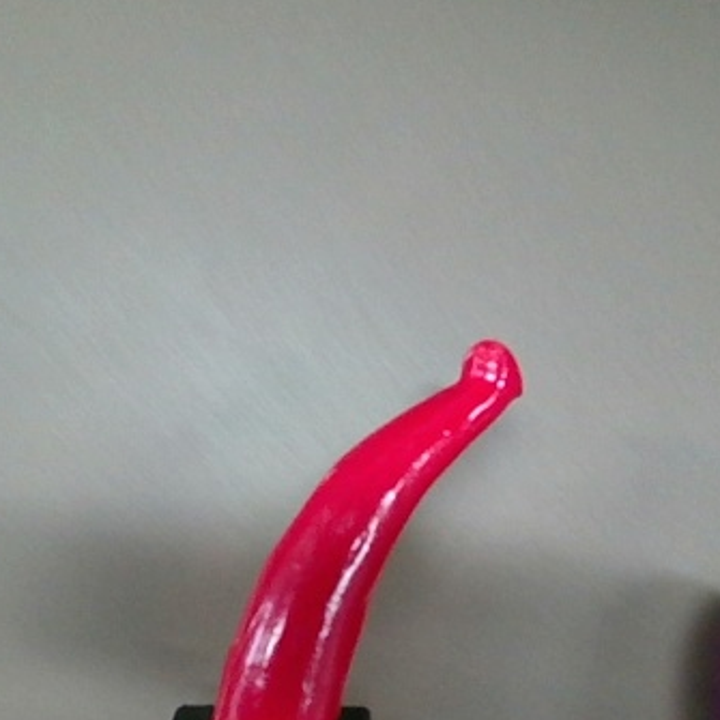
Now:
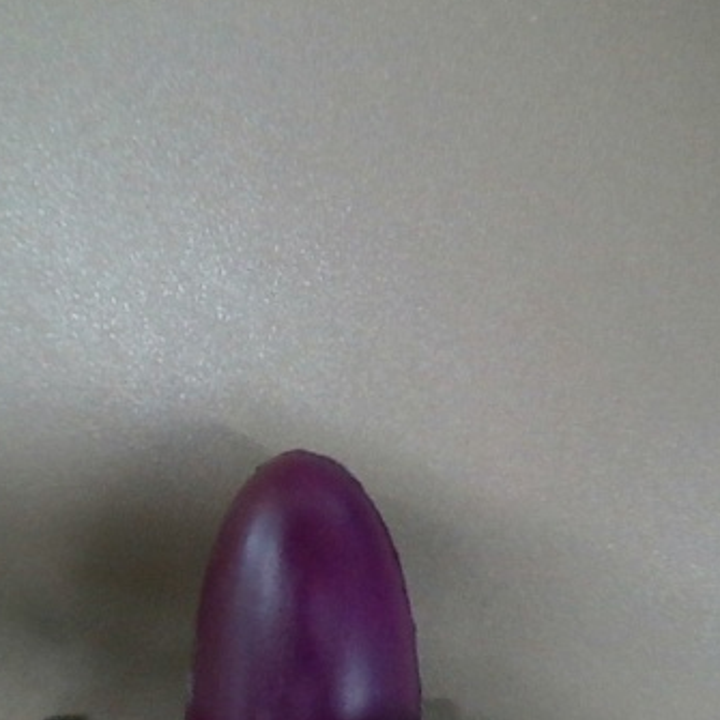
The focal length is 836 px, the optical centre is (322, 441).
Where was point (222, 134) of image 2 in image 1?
[629, 338]
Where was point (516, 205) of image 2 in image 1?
out of view
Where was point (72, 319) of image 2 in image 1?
[544, 505]
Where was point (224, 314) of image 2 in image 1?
[659, 478]
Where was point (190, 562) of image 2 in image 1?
[669, 681]
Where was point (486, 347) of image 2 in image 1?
out of view
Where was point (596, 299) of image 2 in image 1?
out of view
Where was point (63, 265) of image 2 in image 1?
[530, 465]
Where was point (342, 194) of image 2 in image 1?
out of view
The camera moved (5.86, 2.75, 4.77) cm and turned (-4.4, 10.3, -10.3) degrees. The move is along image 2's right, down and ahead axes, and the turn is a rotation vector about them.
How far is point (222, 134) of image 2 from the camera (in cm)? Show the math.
In image 1: (629, 338)
Lens distortion: small
Without the rotation = (629, 338) rotated by (4.4, -10.3, 10.3) degrees = (488, 321)
Parallax in x = 488 − 222 = 266 px
Pixels from centre = 488 − 322 = 166 px
Depth = (focal length × move right − pixels from centre × move ahead) ÷ parallax = (836 × 5.86 − 166 × 4.77) ÷ 266 = (4898.96 − 791.82) ÷ 266 = 4107.14 ÷ 266 = 15.4 cm
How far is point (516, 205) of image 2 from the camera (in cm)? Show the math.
In image 1: out of view, so can't triangulate
Depth by eye ≈ 16.3 cm
